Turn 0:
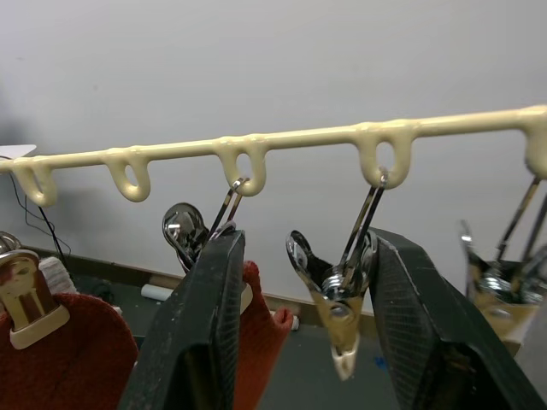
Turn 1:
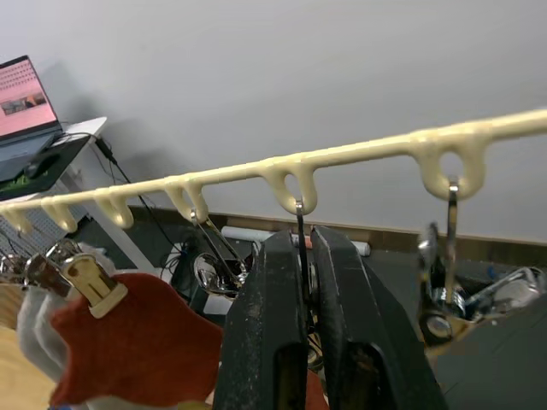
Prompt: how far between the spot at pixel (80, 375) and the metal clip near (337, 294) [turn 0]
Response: approx. 0.111 metres

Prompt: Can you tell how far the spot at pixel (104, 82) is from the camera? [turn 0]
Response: approx. 0.785 metres

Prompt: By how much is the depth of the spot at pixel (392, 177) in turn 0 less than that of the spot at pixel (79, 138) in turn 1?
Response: 0.852 metres

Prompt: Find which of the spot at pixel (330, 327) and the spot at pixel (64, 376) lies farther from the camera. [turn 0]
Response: the spot at pixel (64, 376)

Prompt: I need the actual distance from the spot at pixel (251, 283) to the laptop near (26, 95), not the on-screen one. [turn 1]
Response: approx. 1.216 metres

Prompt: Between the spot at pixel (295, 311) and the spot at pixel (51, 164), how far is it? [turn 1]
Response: approx. 1.045 metres

